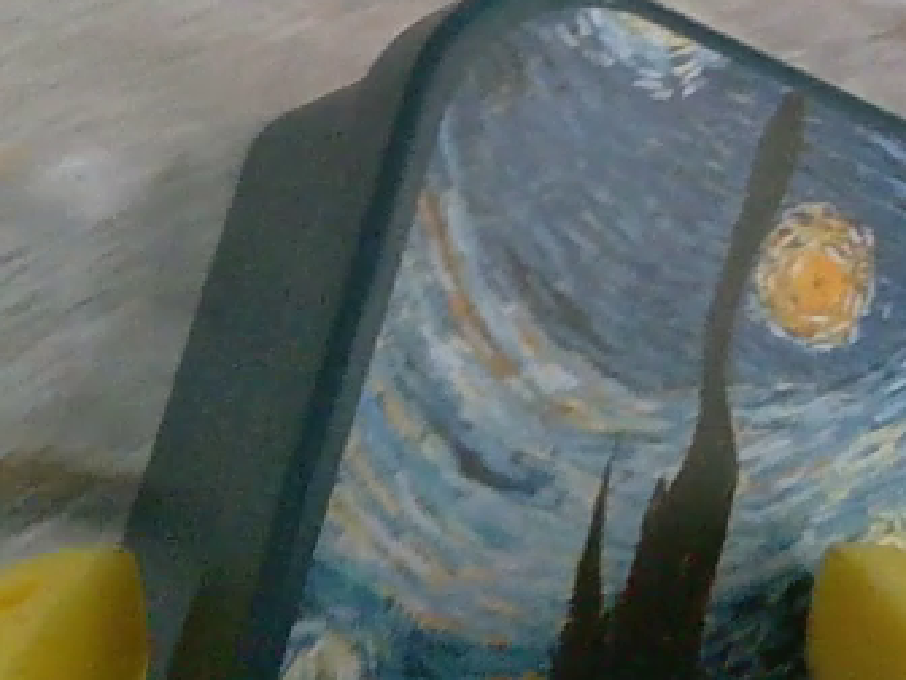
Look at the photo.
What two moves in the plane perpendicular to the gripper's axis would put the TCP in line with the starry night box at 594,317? 1.0 cm right, then 2.6 cm up
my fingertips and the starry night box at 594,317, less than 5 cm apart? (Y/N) Y
